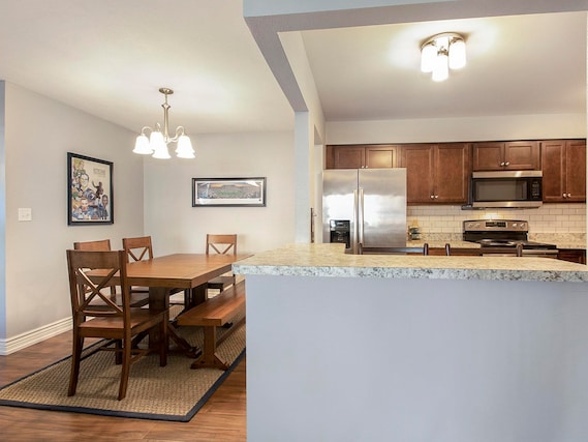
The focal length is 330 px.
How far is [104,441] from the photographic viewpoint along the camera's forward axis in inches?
68.5

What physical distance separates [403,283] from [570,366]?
2.05ft

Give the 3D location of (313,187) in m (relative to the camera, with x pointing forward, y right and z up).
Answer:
(2.65, 0.16, 0.27)

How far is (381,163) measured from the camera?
4082 millimetres

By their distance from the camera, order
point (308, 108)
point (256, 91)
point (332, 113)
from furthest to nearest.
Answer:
point (332, 113) → point (256, 91) → point (308, 108)

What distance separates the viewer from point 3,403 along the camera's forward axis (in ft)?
6.89

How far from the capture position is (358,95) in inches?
130

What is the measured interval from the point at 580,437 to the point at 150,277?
2.36 meters

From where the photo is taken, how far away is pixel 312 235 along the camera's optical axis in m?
2.81

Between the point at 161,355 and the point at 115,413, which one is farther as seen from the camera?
the point at 161,355

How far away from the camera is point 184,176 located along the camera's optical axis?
4.79m

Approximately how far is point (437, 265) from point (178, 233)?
167 inches

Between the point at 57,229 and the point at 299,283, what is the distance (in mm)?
3267

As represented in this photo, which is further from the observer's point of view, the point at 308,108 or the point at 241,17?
the point at 308,108

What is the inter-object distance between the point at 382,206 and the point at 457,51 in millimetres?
1715

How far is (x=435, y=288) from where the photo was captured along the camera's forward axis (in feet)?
3.78

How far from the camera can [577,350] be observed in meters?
1.08

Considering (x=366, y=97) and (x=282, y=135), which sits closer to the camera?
(x=366, y=97)

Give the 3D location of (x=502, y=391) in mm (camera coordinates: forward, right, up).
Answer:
(1122, 737, -602)

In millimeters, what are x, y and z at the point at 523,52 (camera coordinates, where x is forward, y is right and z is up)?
(2371, 1716, 1258)

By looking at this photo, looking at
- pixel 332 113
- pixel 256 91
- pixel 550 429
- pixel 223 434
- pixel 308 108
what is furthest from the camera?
pixel 332 113

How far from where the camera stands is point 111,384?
7.62 ft

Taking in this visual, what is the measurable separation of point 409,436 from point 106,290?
398cm
